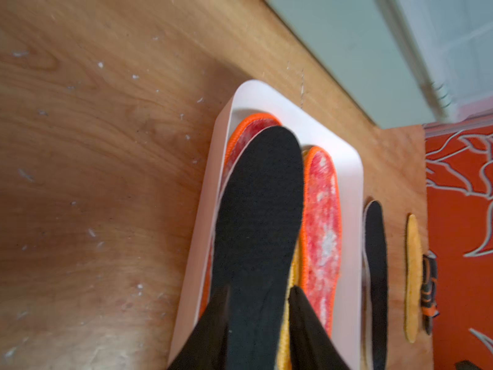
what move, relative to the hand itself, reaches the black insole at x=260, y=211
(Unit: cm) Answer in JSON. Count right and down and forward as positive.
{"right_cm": 0.3, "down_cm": -0.1, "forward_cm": 6.2}
